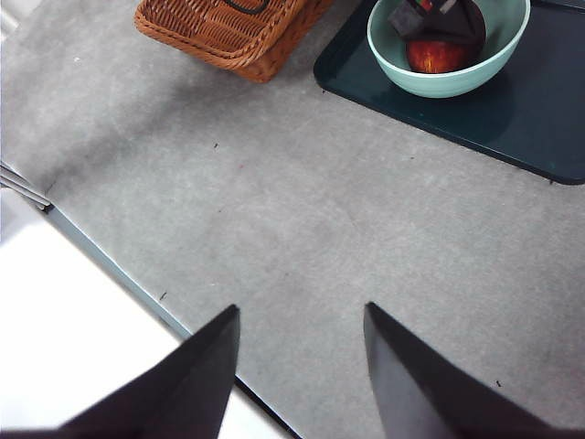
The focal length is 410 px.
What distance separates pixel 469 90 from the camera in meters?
0.330

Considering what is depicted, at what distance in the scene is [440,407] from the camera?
2.80 inches

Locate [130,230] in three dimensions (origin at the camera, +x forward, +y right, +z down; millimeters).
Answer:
(416, -171, 13)

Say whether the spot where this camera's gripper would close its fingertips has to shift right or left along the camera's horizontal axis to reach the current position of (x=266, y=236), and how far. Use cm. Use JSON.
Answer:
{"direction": "left", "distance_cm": 3.0}

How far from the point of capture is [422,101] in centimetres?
36.4

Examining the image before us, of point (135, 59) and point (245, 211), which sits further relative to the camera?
point (135, 59)

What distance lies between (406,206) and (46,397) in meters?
0.357

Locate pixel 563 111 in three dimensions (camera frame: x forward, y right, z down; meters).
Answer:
(0.319, 0.203, -0.083)

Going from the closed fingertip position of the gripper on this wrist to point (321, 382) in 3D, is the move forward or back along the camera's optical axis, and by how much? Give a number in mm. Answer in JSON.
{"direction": "forward", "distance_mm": 177}

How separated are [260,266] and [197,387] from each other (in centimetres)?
26.7

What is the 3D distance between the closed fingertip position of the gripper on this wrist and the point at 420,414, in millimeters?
50

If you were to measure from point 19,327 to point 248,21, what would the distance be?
0.405 meters

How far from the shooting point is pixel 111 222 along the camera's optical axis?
1.407 feet

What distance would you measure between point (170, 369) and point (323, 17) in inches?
17.57

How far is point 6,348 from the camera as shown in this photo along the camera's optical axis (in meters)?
0.405

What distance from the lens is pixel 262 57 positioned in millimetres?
398

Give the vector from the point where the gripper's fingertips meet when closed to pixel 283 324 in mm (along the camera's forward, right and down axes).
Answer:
(203, -14, 54)

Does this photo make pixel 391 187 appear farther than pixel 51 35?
No

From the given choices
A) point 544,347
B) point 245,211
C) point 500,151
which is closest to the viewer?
point 544,347

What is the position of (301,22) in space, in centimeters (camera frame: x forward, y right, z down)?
(42.3, 0.1, -20.0)

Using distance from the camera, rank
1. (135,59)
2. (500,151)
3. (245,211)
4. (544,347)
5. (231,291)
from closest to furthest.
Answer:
(544,347)
(500,151)
(231,291)
(245,211)
(135,59)

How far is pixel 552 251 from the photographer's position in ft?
0.940

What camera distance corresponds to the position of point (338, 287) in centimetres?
32.4

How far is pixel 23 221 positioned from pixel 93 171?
101mm

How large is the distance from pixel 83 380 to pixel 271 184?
239 millimetres

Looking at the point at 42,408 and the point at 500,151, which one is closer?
the point at 500,151

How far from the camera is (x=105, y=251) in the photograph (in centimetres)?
41.5
